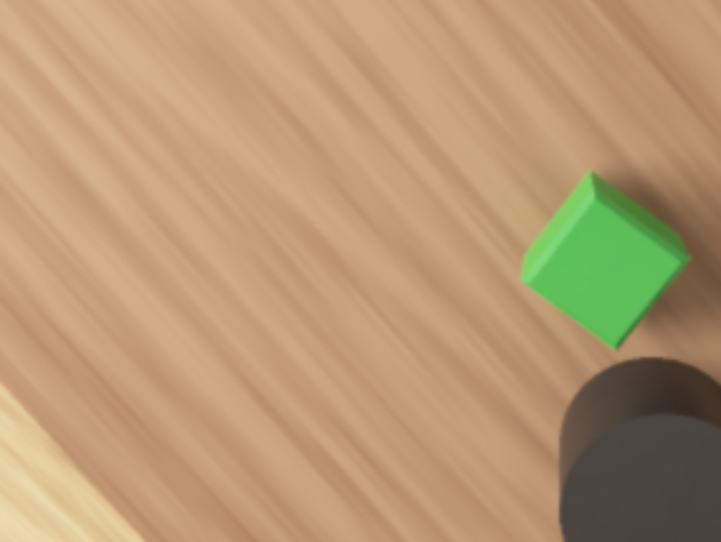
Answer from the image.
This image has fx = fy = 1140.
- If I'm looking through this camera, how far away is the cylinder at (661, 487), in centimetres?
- 21.9 cm
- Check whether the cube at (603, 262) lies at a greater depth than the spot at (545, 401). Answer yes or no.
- no
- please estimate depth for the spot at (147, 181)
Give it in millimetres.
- 257 mm
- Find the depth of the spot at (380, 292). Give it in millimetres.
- 254 mm
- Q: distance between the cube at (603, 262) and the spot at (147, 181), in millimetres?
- 103 mm
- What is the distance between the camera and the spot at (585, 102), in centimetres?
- 23.6 cm
